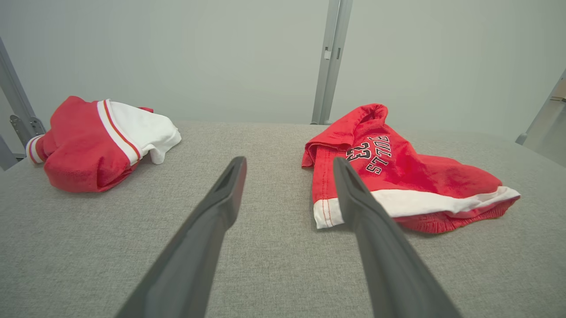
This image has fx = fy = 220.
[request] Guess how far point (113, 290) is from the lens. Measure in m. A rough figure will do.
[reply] 0.17 m
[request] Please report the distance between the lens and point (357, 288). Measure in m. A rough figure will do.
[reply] 0.19 m
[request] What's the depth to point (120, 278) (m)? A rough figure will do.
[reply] 0.18 m
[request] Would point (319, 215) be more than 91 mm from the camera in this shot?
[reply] Yes
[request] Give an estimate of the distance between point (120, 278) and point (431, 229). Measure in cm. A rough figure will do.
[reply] 30 cm
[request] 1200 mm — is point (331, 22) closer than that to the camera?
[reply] Yes
